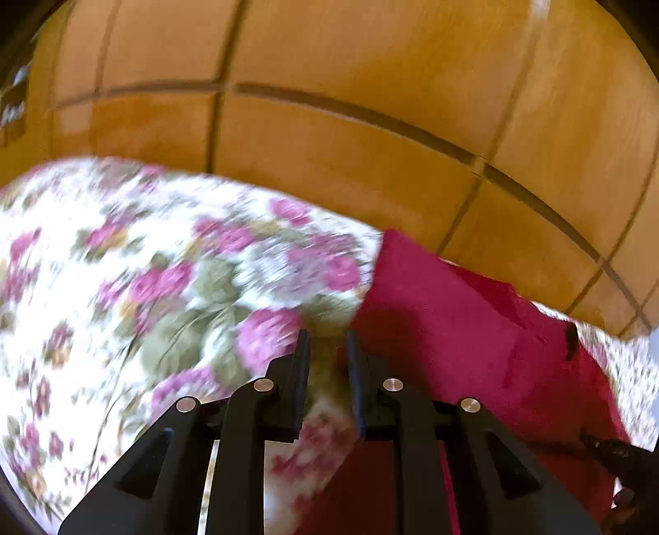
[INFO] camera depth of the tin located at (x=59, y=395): No tin in view
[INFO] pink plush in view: No
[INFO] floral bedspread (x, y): (x=124, y=268)
